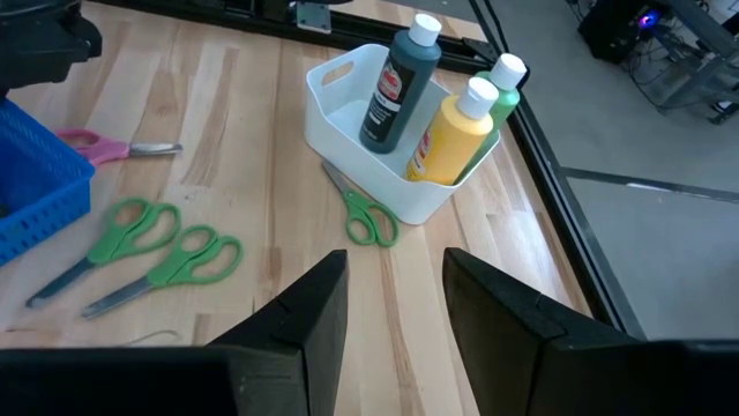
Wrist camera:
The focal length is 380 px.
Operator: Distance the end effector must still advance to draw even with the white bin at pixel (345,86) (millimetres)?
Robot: About 392 millimetres
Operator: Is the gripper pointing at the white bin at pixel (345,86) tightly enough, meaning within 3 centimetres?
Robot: No
